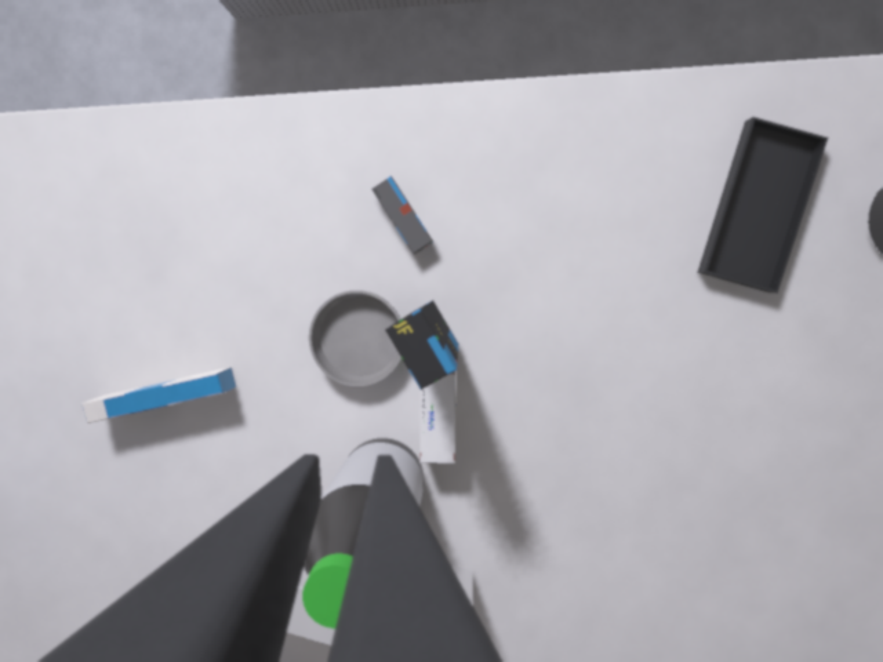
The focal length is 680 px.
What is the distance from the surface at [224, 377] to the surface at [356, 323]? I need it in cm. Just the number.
10
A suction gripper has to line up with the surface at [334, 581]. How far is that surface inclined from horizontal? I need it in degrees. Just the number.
0
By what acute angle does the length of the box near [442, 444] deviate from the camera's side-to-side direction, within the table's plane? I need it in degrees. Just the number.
90
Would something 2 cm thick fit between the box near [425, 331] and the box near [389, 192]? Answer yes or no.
Yes.
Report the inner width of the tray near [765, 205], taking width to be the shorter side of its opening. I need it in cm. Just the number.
5
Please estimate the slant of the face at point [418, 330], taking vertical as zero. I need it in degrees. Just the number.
90
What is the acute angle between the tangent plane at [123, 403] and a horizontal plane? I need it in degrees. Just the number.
1
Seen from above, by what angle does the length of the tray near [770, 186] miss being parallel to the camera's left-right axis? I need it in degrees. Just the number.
74
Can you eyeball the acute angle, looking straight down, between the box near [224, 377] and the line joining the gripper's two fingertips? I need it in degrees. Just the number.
13
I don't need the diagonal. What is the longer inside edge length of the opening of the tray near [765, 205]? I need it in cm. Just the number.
10
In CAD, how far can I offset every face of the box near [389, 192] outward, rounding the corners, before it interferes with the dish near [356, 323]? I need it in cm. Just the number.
4
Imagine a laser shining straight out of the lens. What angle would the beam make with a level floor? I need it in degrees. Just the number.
85
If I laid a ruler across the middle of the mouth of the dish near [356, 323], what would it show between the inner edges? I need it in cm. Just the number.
6
